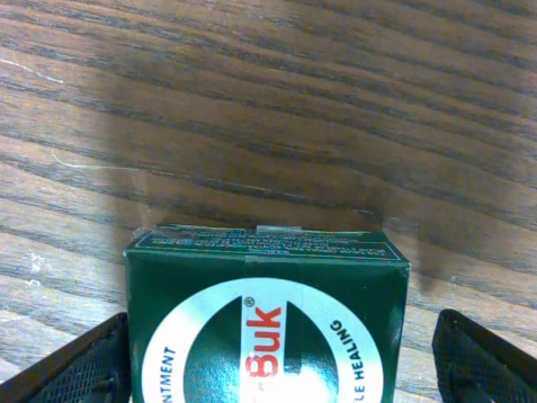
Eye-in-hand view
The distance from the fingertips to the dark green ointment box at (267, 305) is 2 centimeters.
